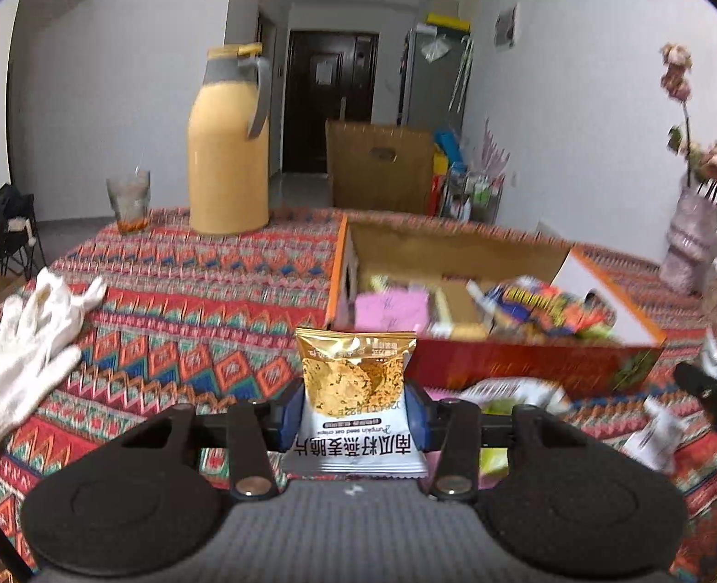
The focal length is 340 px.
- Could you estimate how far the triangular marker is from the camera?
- not in the image
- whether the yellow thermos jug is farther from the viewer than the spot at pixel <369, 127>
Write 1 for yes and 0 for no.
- 0
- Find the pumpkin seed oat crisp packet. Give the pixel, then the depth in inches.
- <356, 399>, 5.1 inches
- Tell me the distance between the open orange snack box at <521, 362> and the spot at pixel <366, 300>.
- ~5.7 inches
